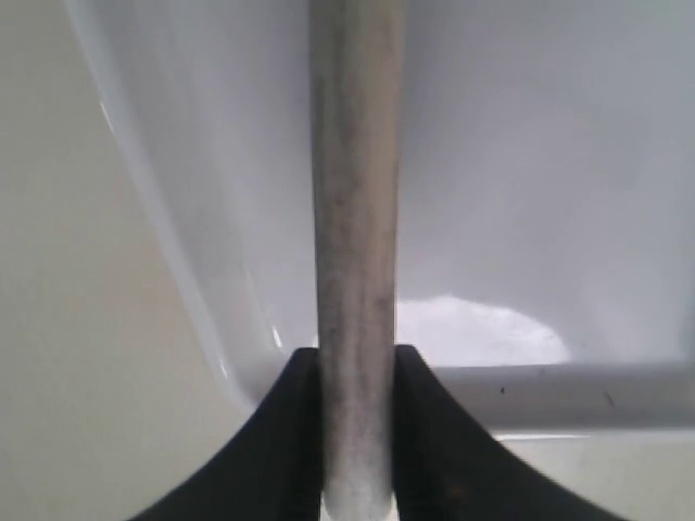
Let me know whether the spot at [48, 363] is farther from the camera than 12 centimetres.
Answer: yes
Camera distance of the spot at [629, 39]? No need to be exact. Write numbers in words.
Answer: eleven centimetres
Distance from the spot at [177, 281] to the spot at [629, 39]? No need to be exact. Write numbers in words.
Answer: thirteen centimetres
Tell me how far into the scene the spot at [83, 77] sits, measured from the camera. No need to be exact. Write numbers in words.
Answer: thirteen centimetres
